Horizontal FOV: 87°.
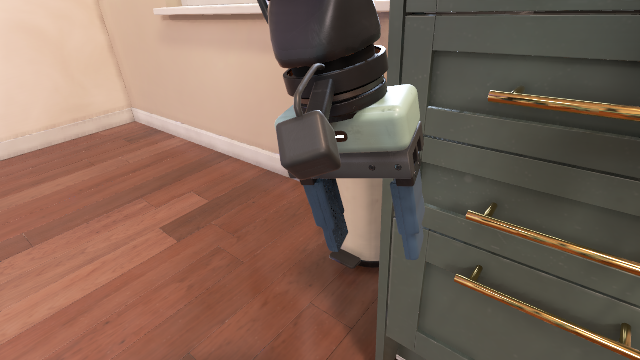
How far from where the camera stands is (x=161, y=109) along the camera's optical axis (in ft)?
7.192

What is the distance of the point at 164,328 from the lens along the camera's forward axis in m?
0.907

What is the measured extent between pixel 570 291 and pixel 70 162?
89.35 inches

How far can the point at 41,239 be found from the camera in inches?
50.59

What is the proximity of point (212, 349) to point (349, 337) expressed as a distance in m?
0.341

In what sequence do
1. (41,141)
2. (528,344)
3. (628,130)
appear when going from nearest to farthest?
(628,130) → (528,344) → (41,141)

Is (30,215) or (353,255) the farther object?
(30,215)

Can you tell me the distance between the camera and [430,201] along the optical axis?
0.497 meters

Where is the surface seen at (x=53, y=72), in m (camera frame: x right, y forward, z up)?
(-1.613, 2.067, 0.651)

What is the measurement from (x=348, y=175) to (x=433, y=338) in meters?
0.496

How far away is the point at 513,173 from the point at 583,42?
0.483 feet

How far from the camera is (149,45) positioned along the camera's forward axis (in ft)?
6.428

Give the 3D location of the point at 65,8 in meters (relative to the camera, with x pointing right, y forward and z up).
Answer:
(-1.512, 2.029, 1.019)

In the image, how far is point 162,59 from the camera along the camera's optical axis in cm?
193.1

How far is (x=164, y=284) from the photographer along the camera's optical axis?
1.048 meters

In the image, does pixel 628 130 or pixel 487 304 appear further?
pixel 487 304

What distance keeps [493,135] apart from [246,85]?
1331mm

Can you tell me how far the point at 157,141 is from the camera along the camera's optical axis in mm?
2116

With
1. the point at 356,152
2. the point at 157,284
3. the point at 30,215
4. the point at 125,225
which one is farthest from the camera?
the point at 30,215

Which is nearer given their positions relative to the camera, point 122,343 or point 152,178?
point 122,343

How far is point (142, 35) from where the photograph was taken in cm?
196.3

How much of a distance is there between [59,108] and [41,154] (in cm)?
31.6

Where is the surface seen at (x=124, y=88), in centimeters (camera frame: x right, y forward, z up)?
(-137.2, 239.6, 64.2)
